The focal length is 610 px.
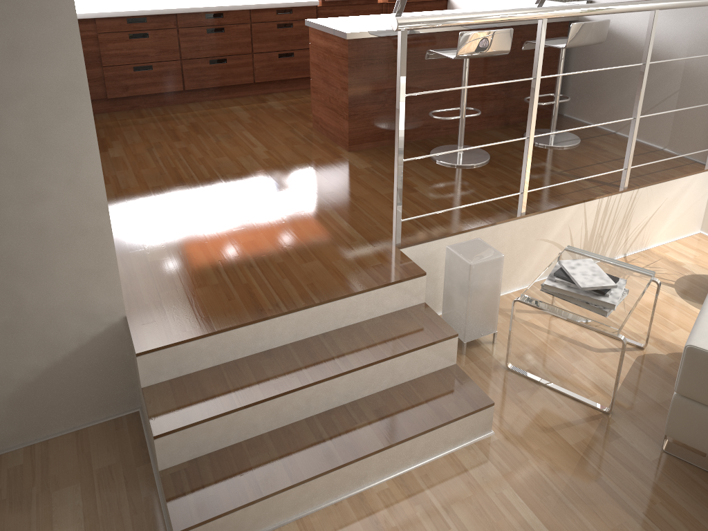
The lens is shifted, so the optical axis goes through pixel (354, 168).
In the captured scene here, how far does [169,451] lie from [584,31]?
328cm

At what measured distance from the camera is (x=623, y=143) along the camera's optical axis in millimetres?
4206

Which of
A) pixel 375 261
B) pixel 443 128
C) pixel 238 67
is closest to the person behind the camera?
pixel 375 261

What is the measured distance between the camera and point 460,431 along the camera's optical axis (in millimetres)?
2272

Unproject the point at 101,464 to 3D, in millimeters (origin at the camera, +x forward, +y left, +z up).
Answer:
(2228, 930, -1088)

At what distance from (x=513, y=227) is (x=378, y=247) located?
0.78m

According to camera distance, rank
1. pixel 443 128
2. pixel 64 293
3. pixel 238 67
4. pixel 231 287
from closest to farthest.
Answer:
pixel 64 293 < pixel 231 287 < pixel 443 128 < pixel 238 67

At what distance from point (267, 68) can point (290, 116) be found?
778mm

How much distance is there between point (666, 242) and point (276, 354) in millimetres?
2698

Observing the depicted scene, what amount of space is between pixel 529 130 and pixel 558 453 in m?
1.45

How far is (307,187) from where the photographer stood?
3494 millimetres

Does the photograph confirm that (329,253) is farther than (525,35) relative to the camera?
No

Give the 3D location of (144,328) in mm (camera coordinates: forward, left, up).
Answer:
(2249, 779, -595)

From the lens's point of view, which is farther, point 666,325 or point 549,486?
point 666,325

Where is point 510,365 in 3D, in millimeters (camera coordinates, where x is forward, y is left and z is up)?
(2714, -702, -882)

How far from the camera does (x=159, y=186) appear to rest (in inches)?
138

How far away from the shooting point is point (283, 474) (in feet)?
6.58

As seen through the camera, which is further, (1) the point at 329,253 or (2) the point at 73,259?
(1) the point at 329,253

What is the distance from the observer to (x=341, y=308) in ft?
8.10

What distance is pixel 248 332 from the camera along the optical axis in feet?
7.55

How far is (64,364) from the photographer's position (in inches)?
89.6

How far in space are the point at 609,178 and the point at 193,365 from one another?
2.62m

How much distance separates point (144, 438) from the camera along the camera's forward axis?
7.68 ft
